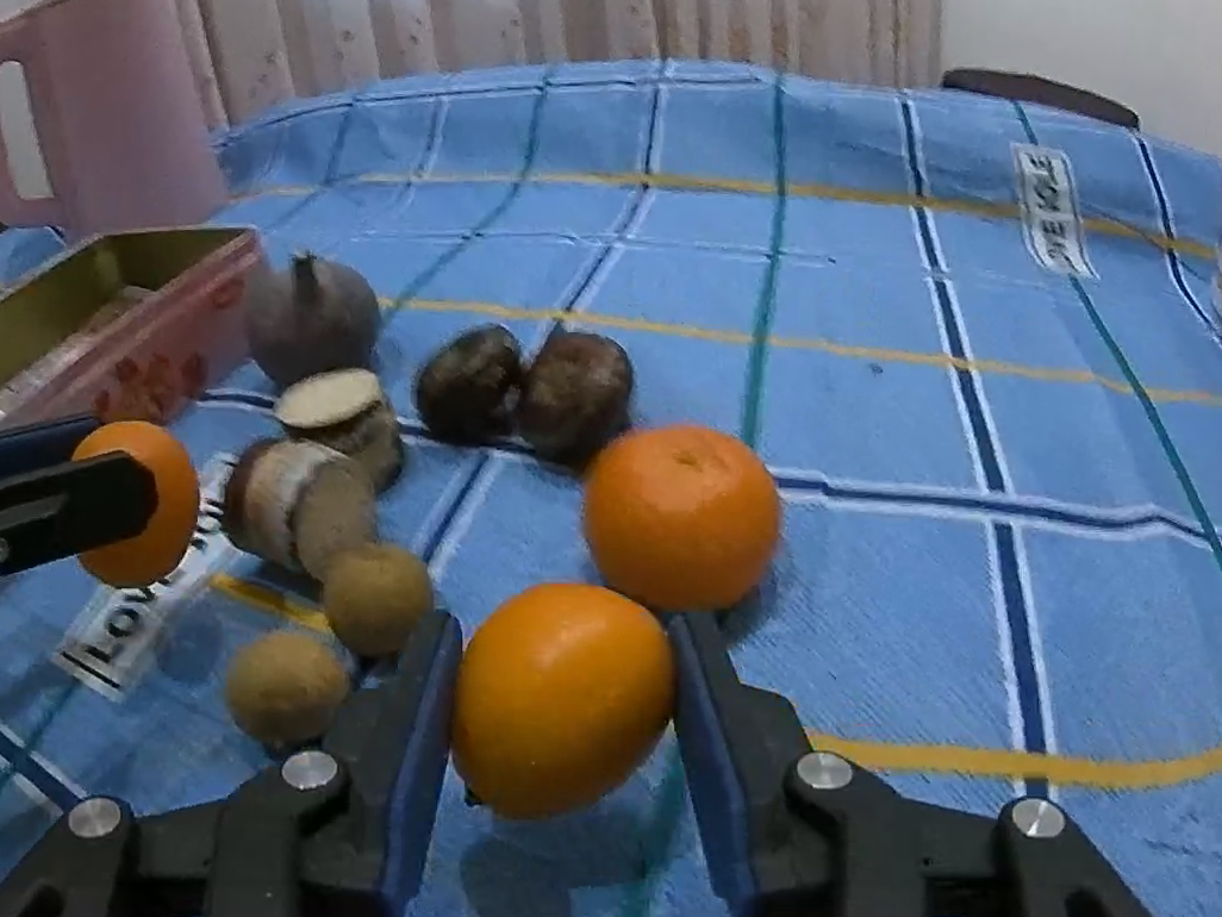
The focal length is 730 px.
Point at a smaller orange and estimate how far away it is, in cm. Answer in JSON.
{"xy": [679, 505], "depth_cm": 15.5}
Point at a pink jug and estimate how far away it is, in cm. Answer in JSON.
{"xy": [117, 107], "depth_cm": 41.0}
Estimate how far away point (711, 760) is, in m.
0.085
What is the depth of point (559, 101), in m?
0.435
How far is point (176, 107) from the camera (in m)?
0.444
